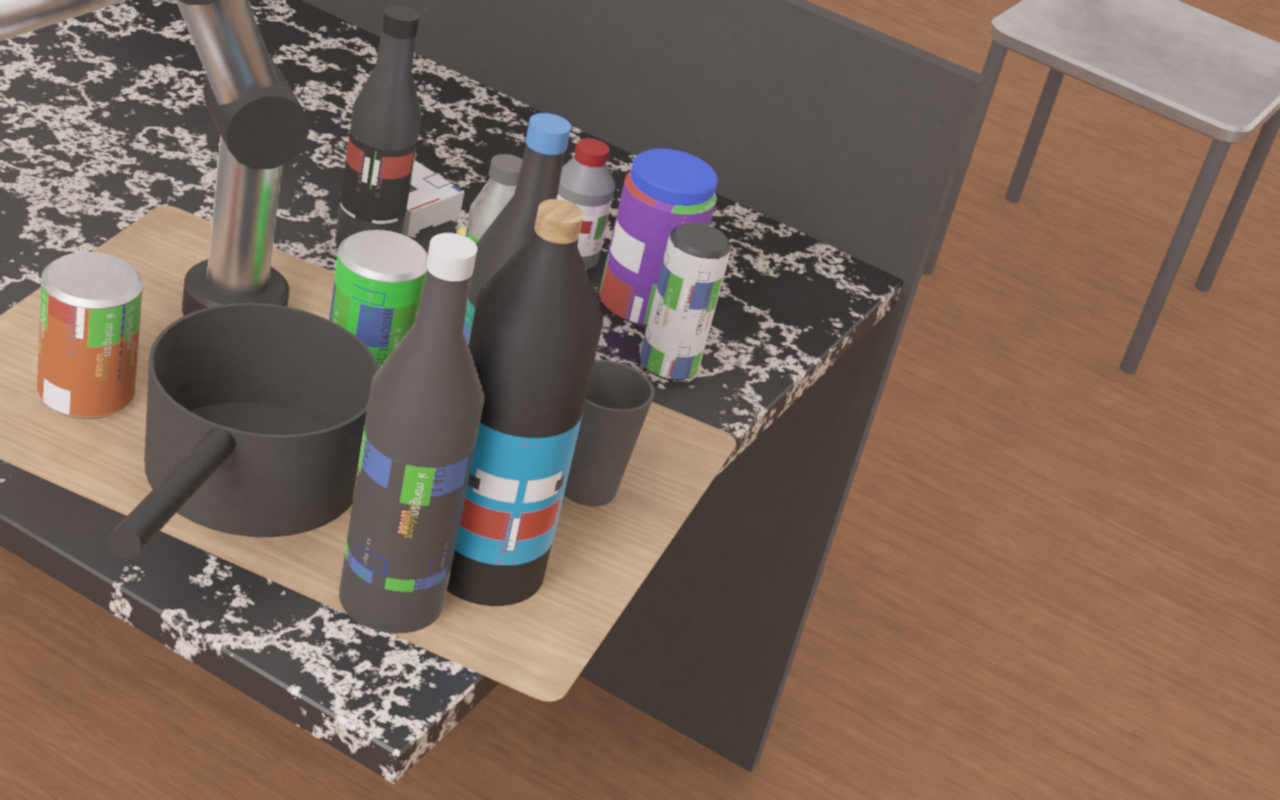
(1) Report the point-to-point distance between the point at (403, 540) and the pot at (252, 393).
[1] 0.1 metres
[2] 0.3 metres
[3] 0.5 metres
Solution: 2
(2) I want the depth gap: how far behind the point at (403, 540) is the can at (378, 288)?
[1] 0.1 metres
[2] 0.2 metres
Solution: 2
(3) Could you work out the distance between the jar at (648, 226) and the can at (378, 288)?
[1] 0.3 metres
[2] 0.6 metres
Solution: 1
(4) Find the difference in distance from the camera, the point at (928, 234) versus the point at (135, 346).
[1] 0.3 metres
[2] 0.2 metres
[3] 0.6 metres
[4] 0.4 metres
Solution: 4
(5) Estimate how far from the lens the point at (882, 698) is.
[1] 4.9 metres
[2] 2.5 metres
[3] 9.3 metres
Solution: 2
